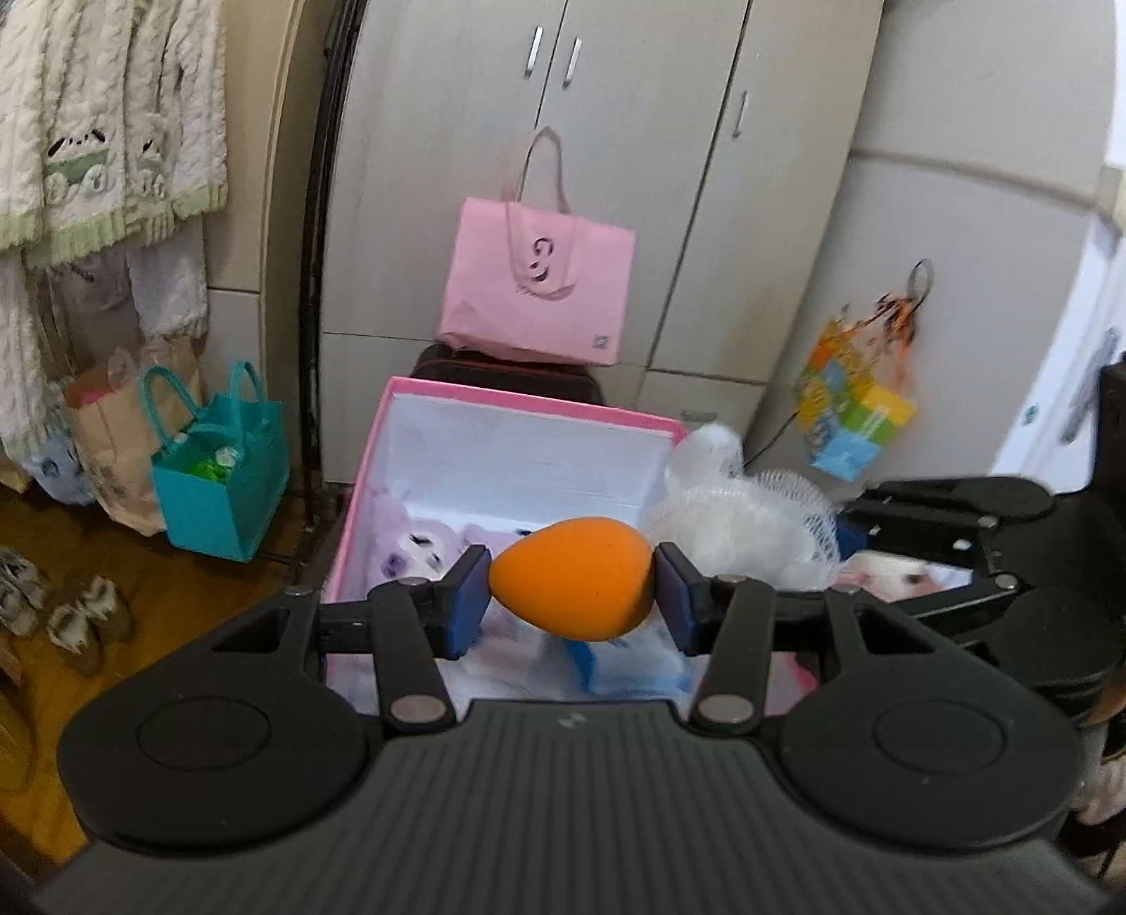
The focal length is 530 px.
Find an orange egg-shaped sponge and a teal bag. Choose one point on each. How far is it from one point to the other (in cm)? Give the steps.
Orange egg-shaped sponge: pixel (580, 576), depth ≈ 13.8 cm
Teal bag: pixel (209, 516), depth ≈ 74.6 cm
Difference across the image ≈ 63.3 cm
Depth difference = 74.6 − 13.8 = 60.8 cm
Distance = √(difference across the image² + depth difference²) = √(63.3² + 60.8²) = 87.8 cm
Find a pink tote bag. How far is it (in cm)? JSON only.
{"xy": [537, 287], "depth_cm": 88.4}
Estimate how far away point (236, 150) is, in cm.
79.4
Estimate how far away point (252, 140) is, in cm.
79.3
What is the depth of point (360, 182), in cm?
82.0
